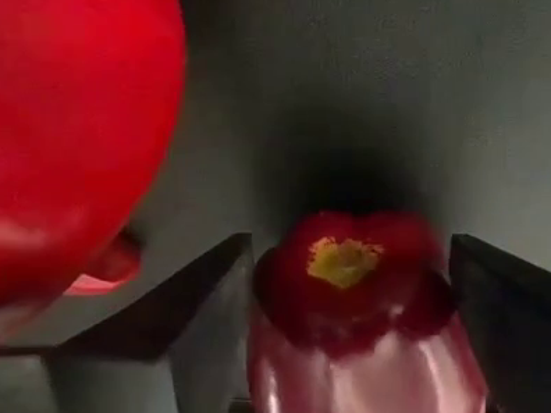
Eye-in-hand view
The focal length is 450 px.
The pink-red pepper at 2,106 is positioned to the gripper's left.
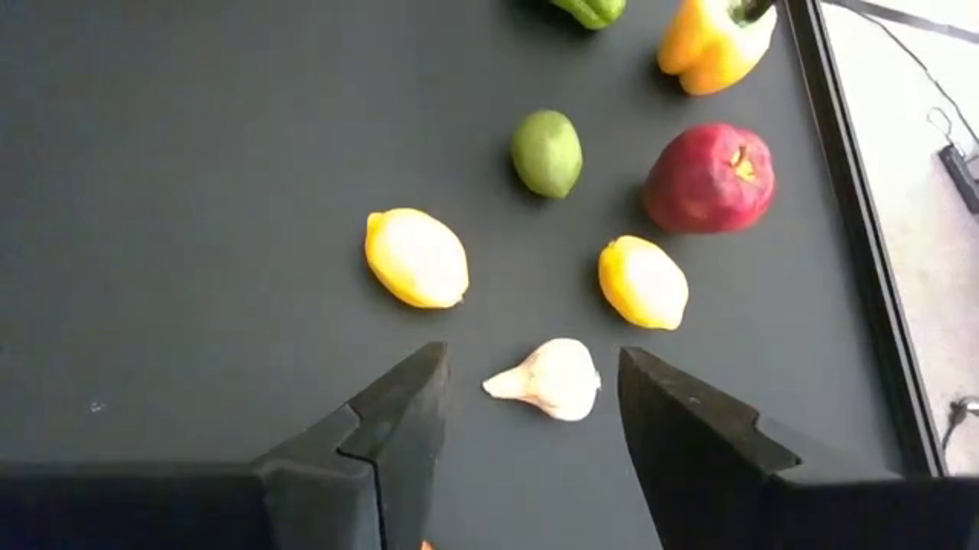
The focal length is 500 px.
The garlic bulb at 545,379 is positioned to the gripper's right.
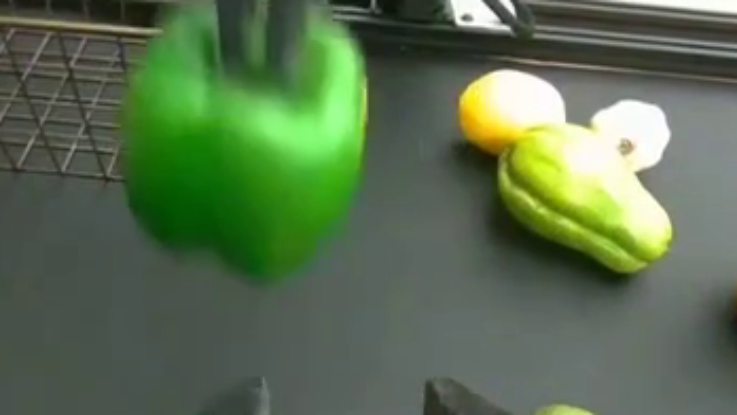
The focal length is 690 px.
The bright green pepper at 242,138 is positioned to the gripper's left.
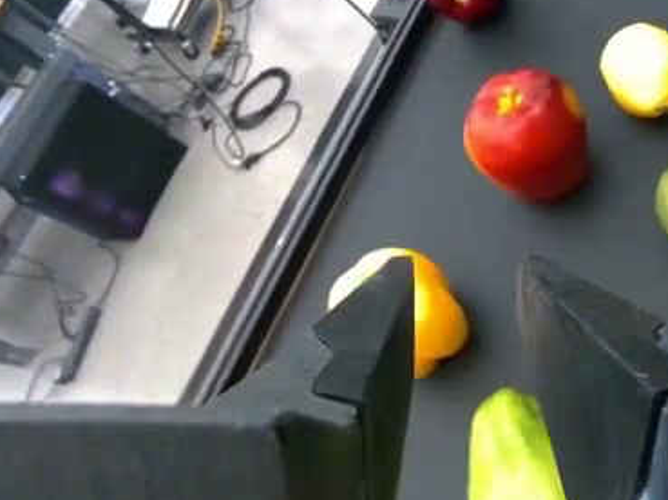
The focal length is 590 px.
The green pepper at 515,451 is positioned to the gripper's right.
